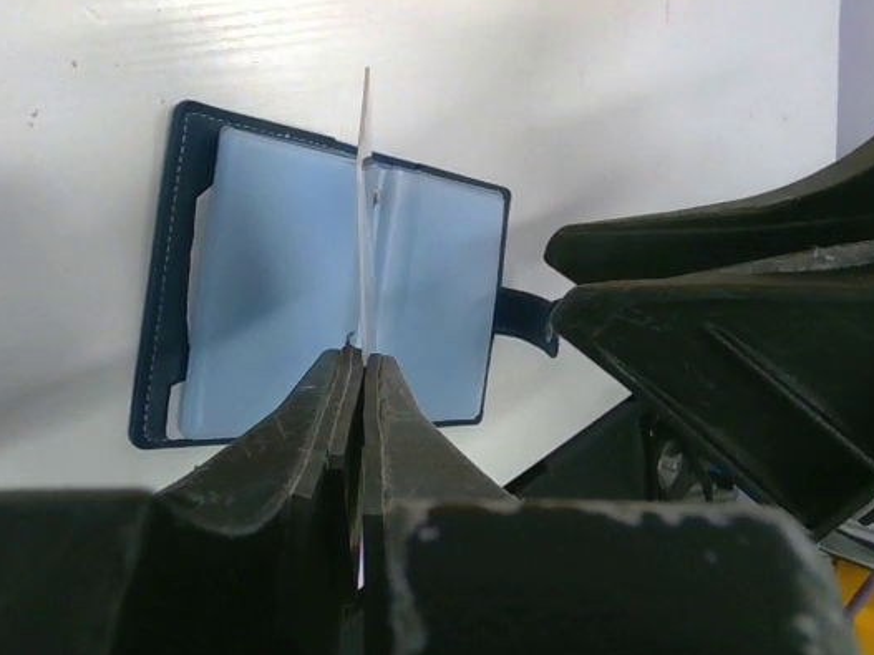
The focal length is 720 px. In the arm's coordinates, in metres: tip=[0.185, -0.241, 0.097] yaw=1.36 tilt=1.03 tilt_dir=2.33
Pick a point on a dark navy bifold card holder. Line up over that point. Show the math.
Dark navy bifold card holder: pixel (252, 267)
Going straight down, the gripper lands at: (175, 318)
Error right in the picture: about 0.025 m
Error up in the picture: about 0.013 m
Picture right, in the arm's axes = (cos(yaw), sin(yaw)) = (cos(1.36), sin(1.36)) = (0.209, 0.978)
Picture up, in the arm's axes = (-sin(yaw), cos(yaw)) = (-0.978, 0.209)
Move = error right * picture right + error up * picture up = 0.025 * (0.209, 0.978) + 0.013 * (-0.978, 0.209) = (-0.007, 0.027) m
New position = tip + move = (0.185, -0.241) + (-0.007, 0.027) = (0.178, -0.214) m
Distance to move = sqrt((-0.007)^2 + 0.027^2) = 0.028 m
Lined up already (within 0.02 m)? 0.028 >= 0.02, so no
